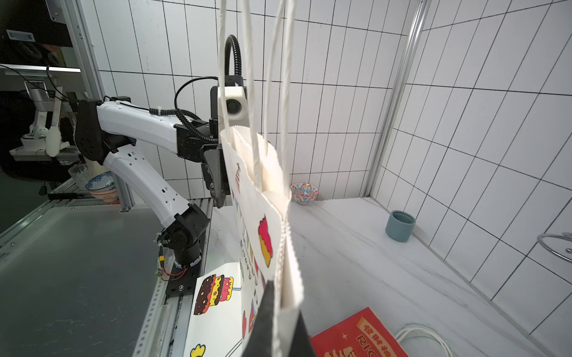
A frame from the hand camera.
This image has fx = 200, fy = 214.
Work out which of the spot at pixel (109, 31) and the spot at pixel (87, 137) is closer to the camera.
The spot at pixel (87, 137).
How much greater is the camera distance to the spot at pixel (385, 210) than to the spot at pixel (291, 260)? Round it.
77 cm.
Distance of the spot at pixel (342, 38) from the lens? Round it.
66 cm.
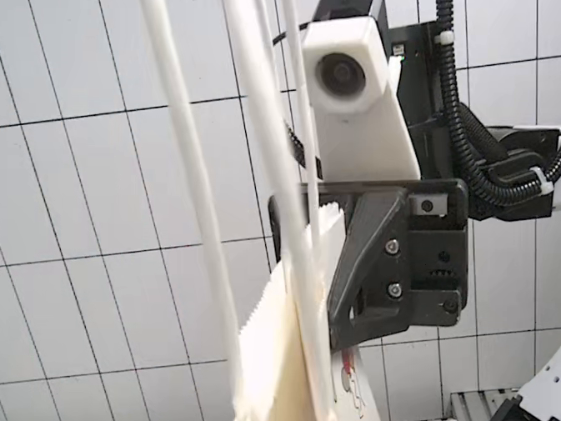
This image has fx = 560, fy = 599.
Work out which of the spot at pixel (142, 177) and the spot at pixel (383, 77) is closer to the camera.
The spot at pixel (383, 77).
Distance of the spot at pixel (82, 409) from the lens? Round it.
83 cm.
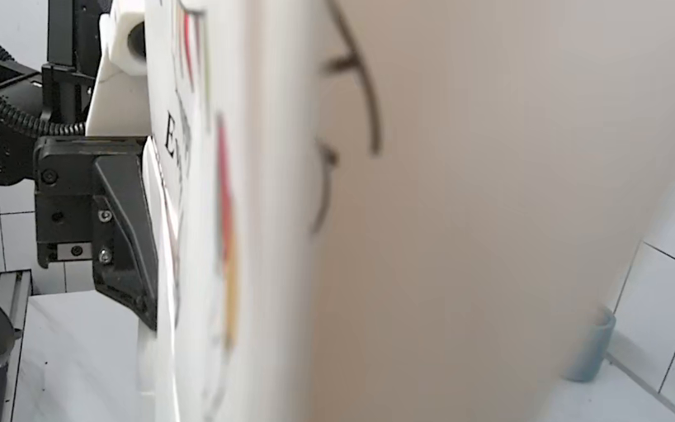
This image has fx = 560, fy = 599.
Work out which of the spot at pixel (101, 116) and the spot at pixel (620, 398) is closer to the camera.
The spot at pixel (101, 116).
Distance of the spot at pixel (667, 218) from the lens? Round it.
73 cm.
